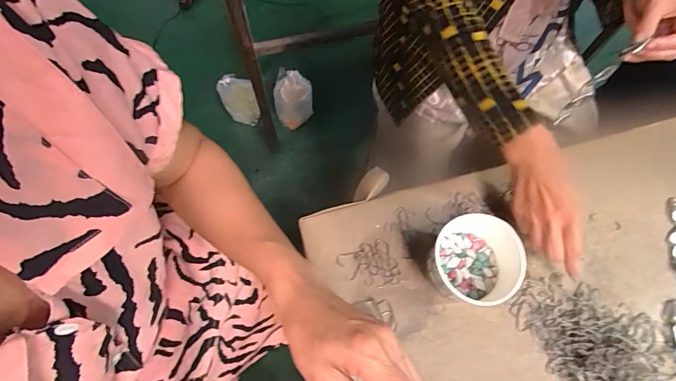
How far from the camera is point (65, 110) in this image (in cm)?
19.6

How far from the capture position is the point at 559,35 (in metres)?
0.627

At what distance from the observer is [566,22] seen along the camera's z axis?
24.61 inches

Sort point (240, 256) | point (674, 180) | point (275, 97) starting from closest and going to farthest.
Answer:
point (240, 256) < point (674, 180) < point (275, 97)

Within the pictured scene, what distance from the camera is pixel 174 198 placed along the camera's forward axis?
370mm

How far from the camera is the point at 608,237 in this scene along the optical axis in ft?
1.594

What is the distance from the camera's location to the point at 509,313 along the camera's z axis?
0.445 metres

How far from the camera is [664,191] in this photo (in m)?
0.507

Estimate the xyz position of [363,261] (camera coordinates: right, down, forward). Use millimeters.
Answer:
(31, 87, 463)

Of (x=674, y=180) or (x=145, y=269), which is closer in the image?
(x=145, y=269)

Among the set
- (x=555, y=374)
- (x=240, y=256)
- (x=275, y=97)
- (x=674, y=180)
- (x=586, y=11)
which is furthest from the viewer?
(x=275, y=97)

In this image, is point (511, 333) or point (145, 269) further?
point (511, 333)

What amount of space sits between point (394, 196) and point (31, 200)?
1.238ft

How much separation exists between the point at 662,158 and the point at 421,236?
37.0 cm

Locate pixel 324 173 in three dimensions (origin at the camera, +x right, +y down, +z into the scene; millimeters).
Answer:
(-53, -64, 1437)

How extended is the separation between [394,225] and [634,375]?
0.308m

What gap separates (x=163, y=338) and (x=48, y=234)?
0.225 metres

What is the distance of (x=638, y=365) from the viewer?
0.420 metres

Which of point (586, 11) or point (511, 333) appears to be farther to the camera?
point (586, 11)

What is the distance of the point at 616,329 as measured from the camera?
1.434 feet

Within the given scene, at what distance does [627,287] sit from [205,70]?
5.490 feet

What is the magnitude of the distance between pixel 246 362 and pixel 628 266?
0.534 m

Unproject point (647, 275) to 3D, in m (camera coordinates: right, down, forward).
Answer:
(0.386, 0.106, 0.468)
